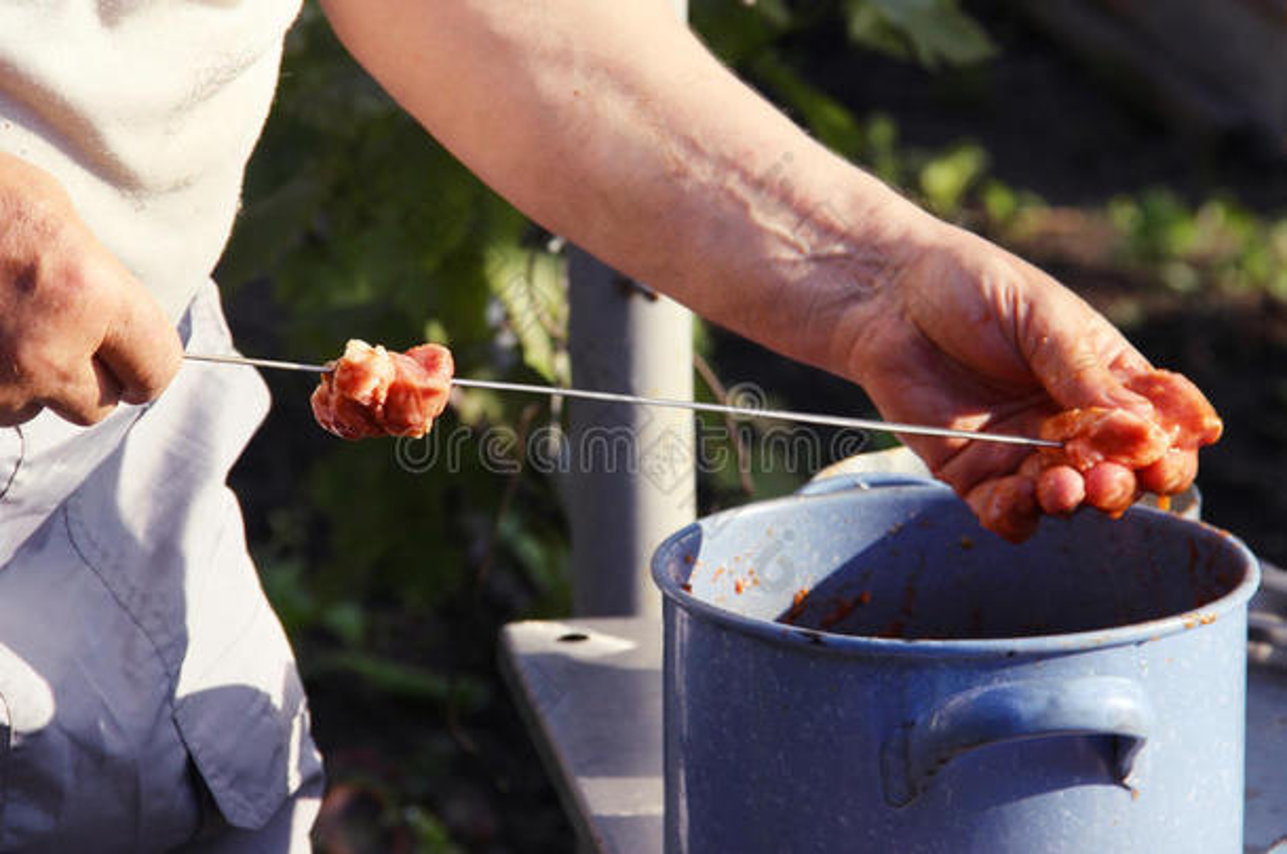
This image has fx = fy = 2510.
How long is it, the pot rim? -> Roughly 25.9 cm
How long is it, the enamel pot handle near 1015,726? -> Roughly 11.9 cm
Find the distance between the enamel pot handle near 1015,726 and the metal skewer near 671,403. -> Roughly 23.2 cm
